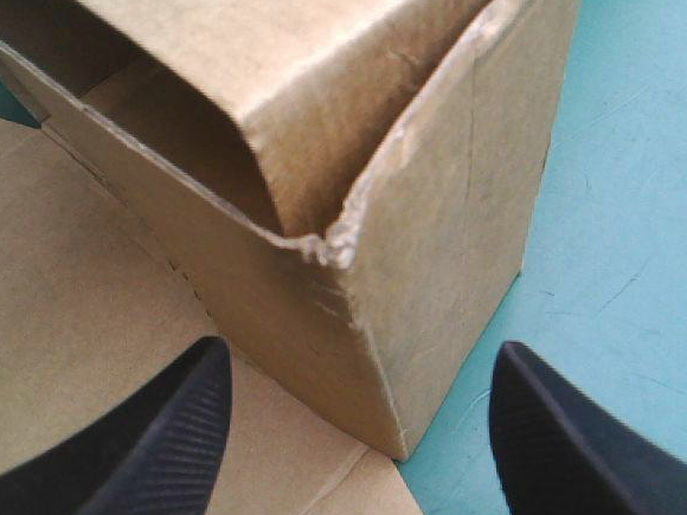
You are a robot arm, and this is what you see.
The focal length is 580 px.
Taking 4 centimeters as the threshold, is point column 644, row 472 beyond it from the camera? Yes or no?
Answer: yes
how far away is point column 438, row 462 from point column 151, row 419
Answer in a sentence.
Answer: As the crow flies, point column 151, row 419 to point column 438, row 462 is 17.2 centimeters.
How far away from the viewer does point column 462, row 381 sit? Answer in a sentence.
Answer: The z-distance from the camera to point column 462, row 381 is 25.0 centimeters.
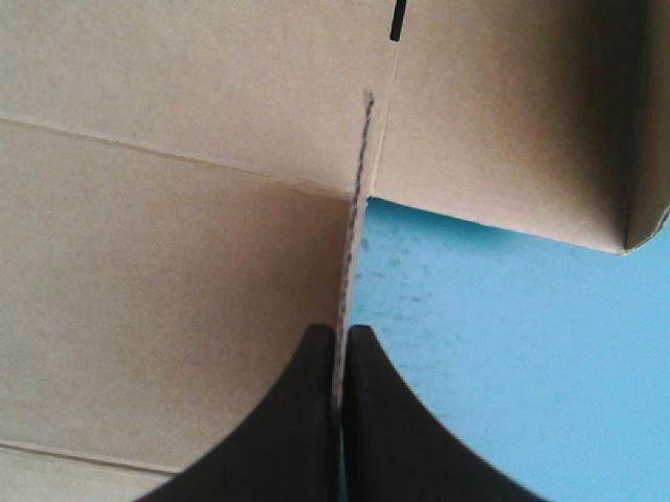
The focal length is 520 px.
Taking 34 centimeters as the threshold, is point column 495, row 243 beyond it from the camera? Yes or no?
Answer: no
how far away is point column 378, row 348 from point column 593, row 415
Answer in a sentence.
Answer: As the crow flies, point column 593, row 415 to point column 378, row 348 is 18.8 centimeters.
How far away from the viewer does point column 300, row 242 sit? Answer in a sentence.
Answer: The z-distance from the camera to point column 300, row 242 is 20.9 centimeters.
